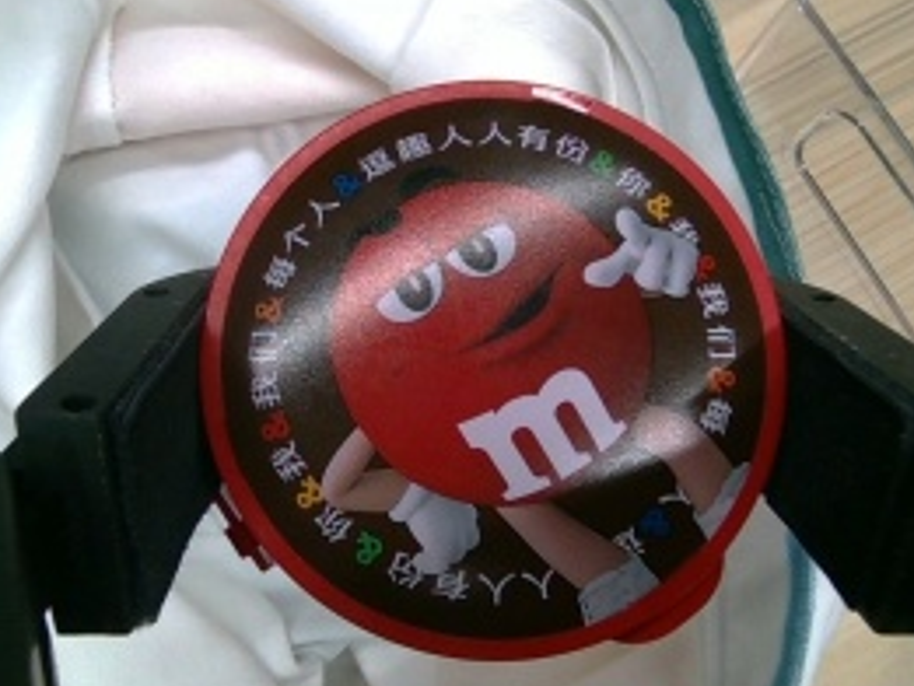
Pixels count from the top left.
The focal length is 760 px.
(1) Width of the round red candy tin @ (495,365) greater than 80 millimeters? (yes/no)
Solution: No
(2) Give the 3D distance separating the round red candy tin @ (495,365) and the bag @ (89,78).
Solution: 207 millimeters
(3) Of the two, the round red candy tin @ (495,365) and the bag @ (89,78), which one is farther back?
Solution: The bag
